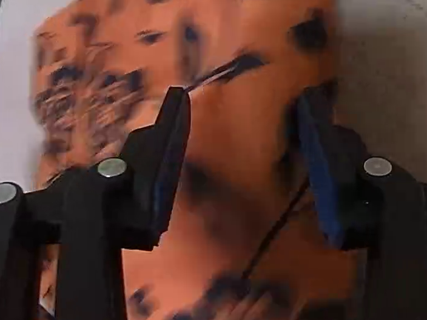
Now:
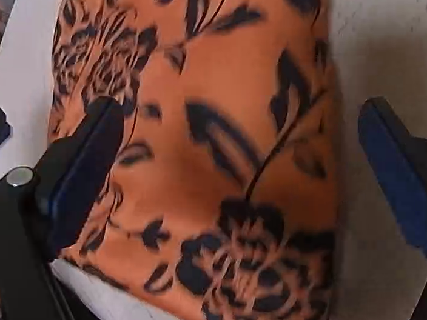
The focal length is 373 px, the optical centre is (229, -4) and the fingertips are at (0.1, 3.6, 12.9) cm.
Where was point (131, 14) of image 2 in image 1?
[115, 51]
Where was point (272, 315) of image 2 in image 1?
out of view
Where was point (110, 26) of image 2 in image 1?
[93, 66]
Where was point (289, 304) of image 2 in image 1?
out of view
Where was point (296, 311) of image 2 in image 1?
out of view
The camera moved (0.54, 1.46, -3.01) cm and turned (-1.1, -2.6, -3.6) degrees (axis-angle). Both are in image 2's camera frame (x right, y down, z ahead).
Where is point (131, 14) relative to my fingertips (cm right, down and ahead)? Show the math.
Same point in image 1: (115, 51)
Lens distortion: too large to triangulate
Depth by eye: about 25.8 cm
Right of the camera: about -7.0 cm
Down from the camera: about 1.3 cm
Offset = (right, down, depth) - fingertips = (-7.0, 1.3, 25.8) - (0.1, 3.6, 12.9) = (-7.1, -2.3, 12.9) cm
Between the fingers? no
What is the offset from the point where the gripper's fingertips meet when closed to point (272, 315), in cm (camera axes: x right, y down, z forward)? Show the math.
Same point in image 1: out of view, so can't triangulate
Depth by eye: about 11.2 cm
Right of the camera: about 1.8 cm
Down from the camera: about 13.3 cm
Offset = (right, down, depth) - fingertips = (1.8, 13.3, 11.2) - (0.1, 3.6, 12.9) = (1.7, 9.7, -1.7) cm
Between the fingers? no
